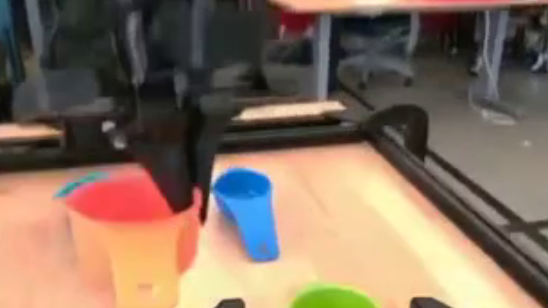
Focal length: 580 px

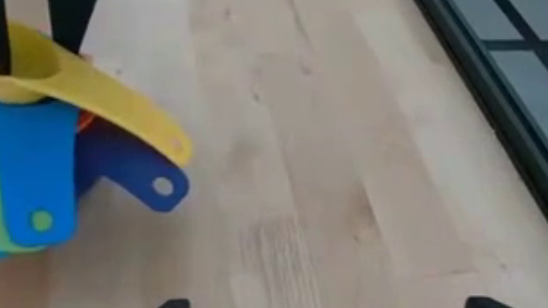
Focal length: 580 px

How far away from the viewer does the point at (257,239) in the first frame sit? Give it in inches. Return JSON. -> {"result_in": 20.4}
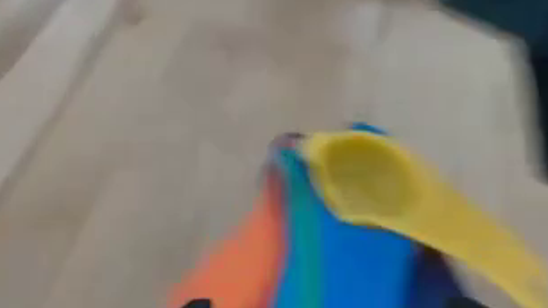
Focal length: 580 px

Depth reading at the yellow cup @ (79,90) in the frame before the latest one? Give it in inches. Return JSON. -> {"result_in": 11.0}
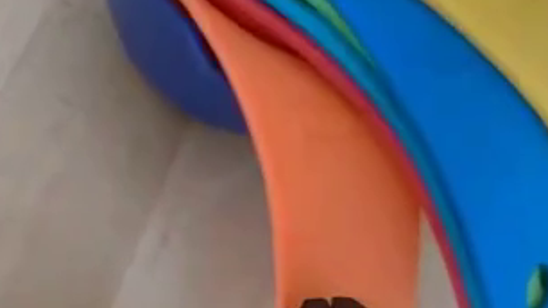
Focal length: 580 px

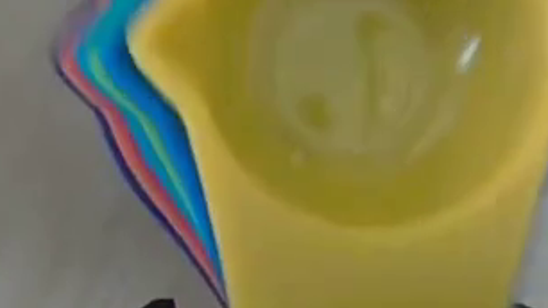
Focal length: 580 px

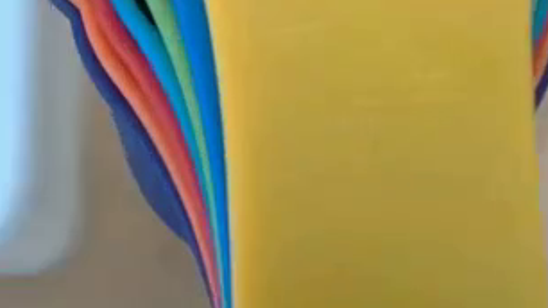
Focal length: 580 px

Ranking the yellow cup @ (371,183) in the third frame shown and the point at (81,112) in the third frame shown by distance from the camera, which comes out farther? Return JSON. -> {"result": "point at (81,112) in the third frame shown"}
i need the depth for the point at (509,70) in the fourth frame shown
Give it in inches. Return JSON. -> {"result_in": 4.3}
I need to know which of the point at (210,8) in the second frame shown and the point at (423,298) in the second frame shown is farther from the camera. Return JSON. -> {"result": "point at (210,8) in the second frame shown"}
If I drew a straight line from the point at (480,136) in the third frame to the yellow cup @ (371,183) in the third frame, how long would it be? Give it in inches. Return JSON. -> {"result_in": 7.1}
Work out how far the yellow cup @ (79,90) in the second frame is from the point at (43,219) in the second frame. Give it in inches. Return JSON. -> {"result_in": 2.6}
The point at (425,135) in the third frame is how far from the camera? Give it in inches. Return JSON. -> {"result_in": 16.1}
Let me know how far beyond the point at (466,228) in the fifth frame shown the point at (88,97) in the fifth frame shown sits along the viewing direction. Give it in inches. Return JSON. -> {"result_in": 2.8}
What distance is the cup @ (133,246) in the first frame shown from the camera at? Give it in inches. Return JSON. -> {"result_in": 12.0}
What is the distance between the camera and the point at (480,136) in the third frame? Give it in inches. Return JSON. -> {"result_in": 16.4}
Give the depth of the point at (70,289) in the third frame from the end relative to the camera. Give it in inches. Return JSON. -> {"result_in": 5.5}
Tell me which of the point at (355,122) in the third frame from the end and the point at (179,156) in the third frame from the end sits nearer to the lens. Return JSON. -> {"result": "point at (355,122) in the third frame from the end"}
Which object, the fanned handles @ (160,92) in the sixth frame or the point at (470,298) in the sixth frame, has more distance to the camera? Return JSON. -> {"result": "fanned handles @ (160,92) in the sixth frame"}
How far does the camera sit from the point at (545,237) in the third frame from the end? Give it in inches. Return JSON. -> {"result_in": 4.5}
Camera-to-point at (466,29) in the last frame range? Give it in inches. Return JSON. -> {"result_in": 2.9}
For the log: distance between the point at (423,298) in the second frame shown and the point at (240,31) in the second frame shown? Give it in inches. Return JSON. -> {"result_in": 10.5}
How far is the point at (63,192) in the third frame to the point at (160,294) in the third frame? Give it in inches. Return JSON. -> {"result_in": 3.4}
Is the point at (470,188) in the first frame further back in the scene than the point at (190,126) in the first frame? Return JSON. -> {"result": true}
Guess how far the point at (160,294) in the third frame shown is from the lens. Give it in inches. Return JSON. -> {"result_in": 11.5}
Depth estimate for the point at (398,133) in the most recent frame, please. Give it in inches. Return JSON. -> {"result_in": 2.7}
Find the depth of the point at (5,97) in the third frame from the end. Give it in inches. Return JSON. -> {"result_in": 5.8}
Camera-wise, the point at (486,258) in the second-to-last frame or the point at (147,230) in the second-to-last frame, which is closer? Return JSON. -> {"result": "point at (486,258) in the second-to-last frame"}
